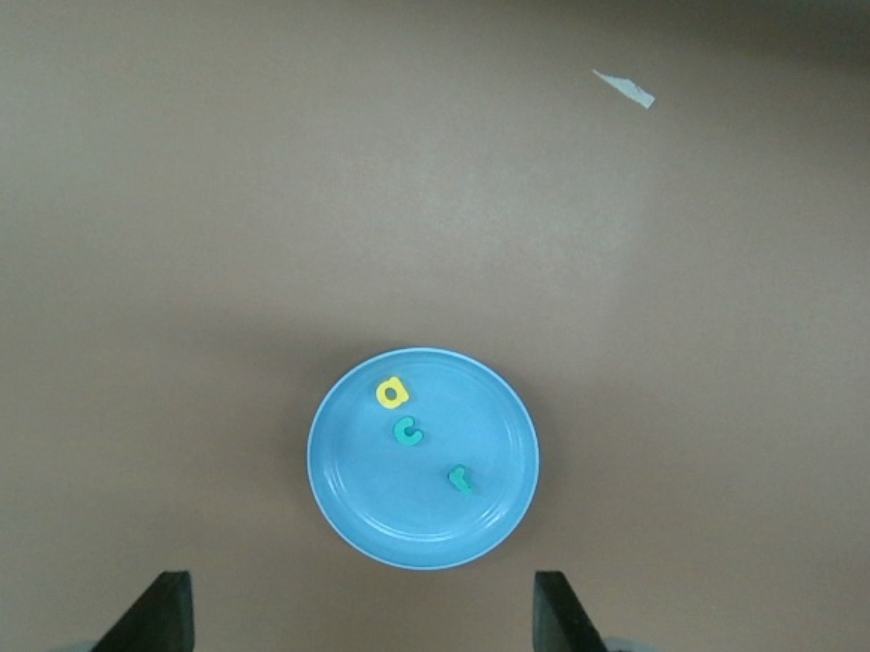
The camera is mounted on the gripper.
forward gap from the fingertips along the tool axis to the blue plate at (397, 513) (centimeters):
35
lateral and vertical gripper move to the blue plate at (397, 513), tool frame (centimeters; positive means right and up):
1, -10
